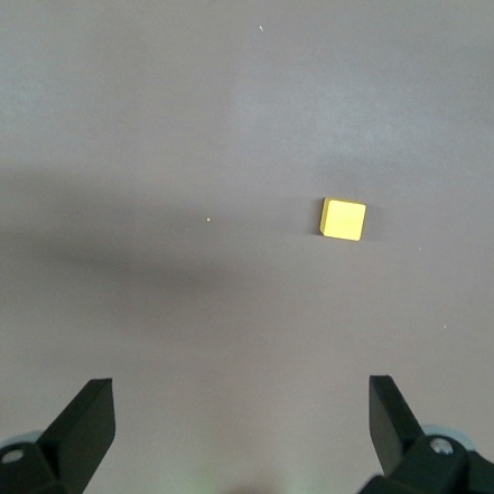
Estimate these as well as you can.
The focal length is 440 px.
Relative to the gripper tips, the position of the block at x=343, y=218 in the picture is higher.
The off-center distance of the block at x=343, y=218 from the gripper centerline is 0.11 m right.
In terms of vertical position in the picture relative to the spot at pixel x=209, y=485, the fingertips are further up.
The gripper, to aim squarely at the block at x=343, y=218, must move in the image up.
